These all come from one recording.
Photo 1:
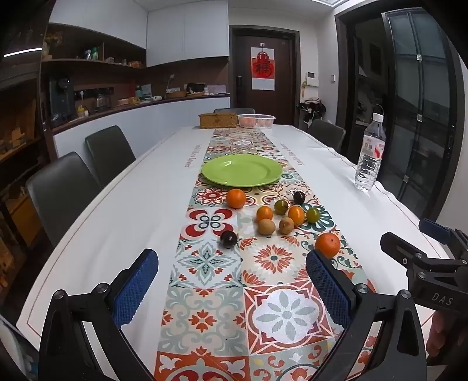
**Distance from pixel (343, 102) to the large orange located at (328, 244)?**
Close to 210.7 cm.

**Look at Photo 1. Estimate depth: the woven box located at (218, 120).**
I'd say 112.9 cm.

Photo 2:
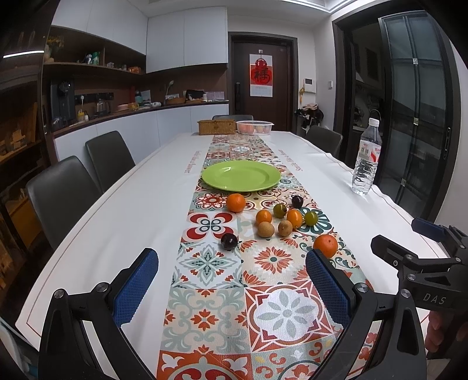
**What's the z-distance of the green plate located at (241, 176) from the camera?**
Estimated at 52.2 cm.

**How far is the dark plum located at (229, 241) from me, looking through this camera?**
Approximately 27.0 cm.

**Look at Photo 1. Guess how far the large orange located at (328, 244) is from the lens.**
22.8 cm.

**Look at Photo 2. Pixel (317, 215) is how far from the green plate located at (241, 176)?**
Around 26.5 cm, point to point.

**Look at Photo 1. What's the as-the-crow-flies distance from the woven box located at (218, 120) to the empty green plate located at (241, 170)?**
They're about 77.3 cm apart.

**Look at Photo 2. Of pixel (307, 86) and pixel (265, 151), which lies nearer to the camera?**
That would be pixel (265, 151).

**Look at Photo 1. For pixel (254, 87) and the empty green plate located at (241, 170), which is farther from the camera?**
I'd go with pixel (254, 87).

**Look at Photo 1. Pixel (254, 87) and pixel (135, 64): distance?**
approx 164.1 cm

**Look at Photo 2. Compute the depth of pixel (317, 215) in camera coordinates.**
I'd say 31.8 cm.

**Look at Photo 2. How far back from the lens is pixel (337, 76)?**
Depth: 144.9 cm.

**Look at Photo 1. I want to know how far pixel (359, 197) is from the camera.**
I'd say 38.9 cm.

